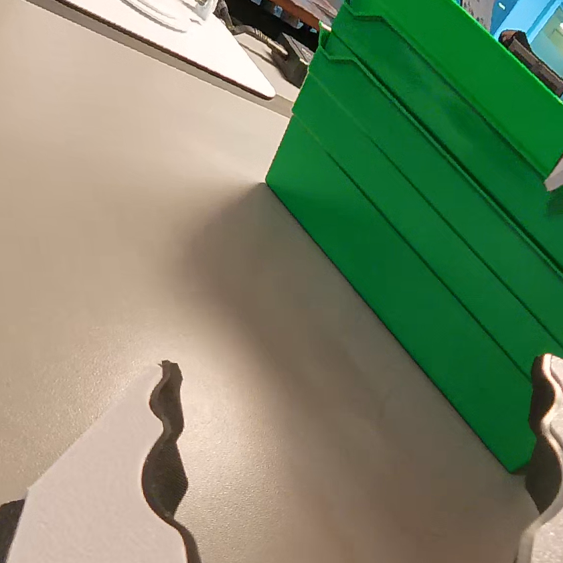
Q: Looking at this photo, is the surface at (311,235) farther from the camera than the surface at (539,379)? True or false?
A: True.
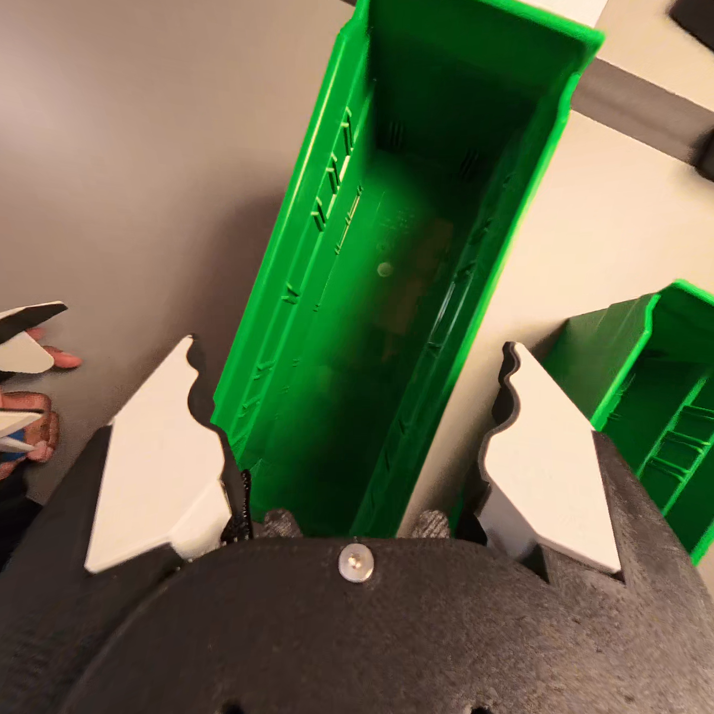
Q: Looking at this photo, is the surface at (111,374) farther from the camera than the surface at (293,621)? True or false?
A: True.
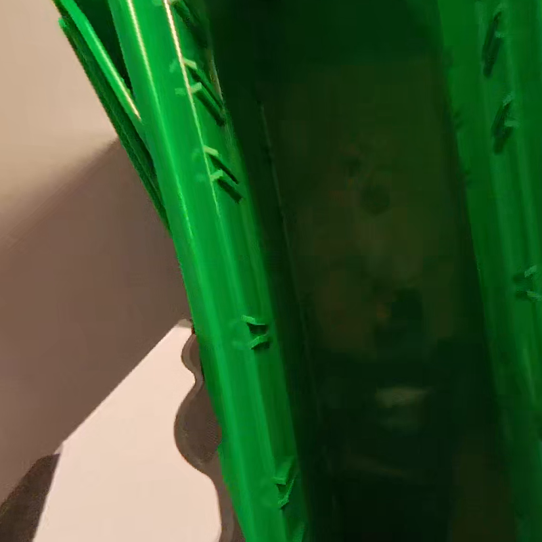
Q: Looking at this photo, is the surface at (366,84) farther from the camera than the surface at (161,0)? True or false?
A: True.
